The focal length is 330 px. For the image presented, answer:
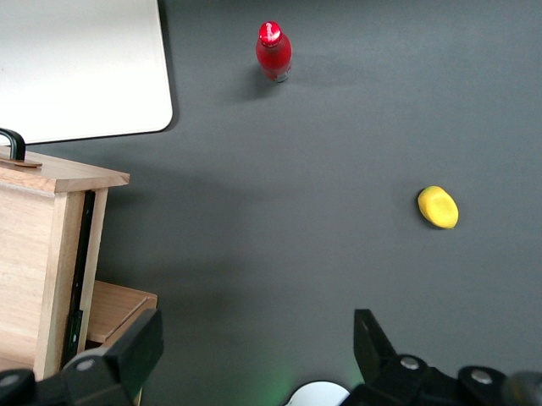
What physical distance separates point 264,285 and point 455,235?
384 millimetres

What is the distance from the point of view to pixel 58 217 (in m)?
0.362

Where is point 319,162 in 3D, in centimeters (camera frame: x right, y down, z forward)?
(8.3, -7.6, 60.9)

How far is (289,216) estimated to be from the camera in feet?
2.064

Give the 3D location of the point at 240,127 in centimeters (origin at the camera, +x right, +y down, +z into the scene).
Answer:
(-6.3, -14.1, 60.2)

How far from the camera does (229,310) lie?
0.669 meters

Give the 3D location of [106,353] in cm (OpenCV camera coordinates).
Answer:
(-5.6, 5.0, 10.8)

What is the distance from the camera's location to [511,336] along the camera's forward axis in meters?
0.661

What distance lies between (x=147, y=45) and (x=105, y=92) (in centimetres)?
11.7

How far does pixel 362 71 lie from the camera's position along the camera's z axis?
578 millimetres

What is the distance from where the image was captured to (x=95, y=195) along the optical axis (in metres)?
0.414

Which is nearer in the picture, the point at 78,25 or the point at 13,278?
the point at 13,278

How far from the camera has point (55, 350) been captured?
0.397 m

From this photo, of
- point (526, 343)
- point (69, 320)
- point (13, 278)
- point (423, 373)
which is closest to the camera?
point (423, 373)

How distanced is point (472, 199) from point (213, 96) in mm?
521

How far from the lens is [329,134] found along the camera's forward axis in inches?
23.62

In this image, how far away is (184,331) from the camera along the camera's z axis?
26.80 inches

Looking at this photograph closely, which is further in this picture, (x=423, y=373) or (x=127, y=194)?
(x=127, y=194)

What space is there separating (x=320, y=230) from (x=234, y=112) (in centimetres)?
27.5

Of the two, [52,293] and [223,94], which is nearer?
[52,293]

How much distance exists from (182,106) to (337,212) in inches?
13.80

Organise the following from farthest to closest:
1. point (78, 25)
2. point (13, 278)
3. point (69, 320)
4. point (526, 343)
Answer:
point (526, 343) → point (78, 25) → point (13, 278) → point (69, 320)

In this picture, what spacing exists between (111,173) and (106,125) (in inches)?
8.22
